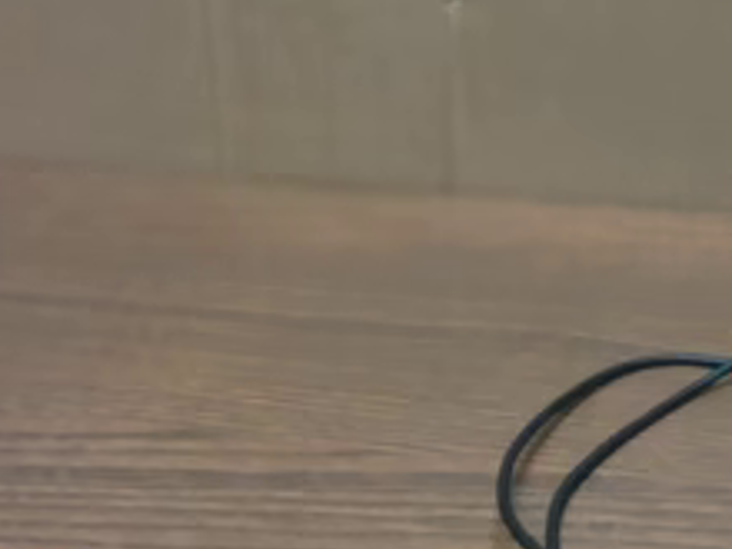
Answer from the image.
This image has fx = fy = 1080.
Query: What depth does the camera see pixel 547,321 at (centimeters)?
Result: roughly 51.1 cm
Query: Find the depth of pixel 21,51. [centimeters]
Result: roughly 72.3 cm
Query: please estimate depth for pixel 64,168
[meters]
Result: roughly 0.738 m
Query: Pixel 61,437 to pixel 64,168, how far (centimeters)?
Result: roughly 31.0 cm
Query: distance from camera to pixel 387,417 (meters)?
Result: roughly 0.453 m
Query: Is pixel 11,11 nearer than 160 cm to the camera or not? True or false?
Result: true
